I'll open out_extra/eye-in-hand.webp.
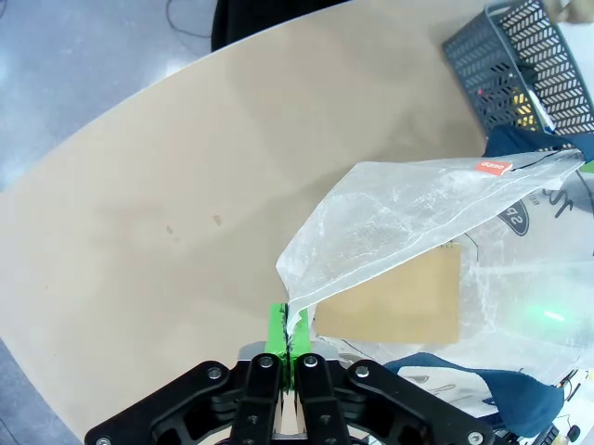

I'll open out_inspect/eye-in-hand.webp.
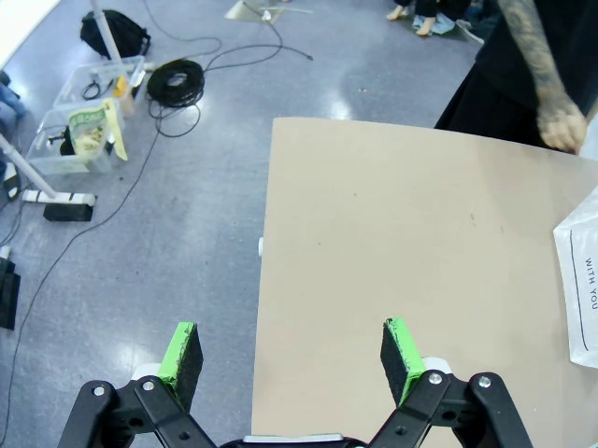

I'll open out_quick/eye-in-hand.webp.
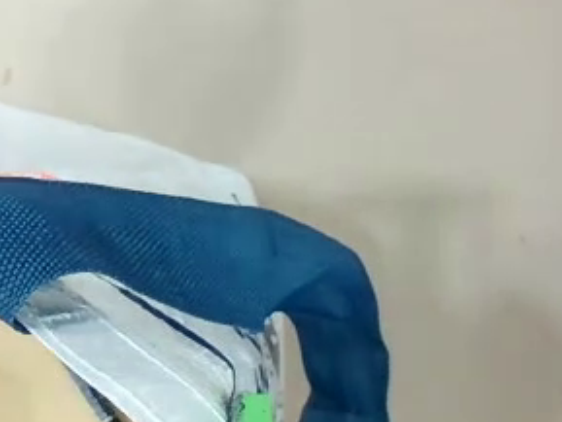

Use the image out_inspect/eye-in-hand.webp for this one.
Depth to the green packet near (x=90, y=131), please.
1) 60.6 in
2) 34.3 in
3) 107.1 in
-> 1) 60.6 in
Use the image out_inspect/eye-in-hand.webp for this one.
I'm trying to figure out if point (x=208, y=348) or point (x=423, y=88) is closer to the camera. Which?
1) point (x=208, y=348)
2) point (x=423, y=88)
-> 1) point (x=208, y=348)
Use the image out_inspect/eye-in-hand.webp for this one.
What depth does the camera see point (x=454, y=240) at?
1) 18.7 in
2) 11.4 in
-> 1) 18.7 in
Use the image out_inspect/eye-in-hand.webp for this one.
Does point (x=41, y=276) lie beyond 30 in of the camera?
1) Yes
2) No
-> 1) Yes
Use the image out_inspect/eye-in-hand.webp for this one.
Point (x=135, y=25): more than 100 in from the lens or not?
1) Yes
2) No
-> 2) No
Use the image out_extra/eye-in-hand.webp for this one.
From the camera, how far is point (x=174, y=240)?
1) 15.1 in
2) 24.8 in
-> 1) 15.1 in
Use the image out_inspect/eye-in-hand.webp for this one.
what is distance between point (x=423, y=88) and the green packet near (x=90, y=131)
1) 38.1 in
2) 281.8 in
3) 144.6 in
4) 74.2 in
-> 4) 74.2 in
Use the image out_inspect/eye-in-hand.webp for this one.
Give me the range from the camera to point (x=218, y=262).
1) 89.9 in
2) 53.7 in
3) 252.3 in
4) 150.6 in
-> 2) 53.7 in
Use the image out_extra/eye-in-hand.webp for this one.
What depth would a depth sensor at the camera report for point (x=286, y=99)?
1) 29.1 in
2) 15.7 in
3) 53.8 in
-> 2) 15.7 in
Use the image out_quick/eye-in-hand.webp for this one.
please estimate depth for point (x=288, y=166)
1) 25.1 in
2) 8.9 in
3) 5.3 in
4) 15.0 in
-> 4) 15.0 in
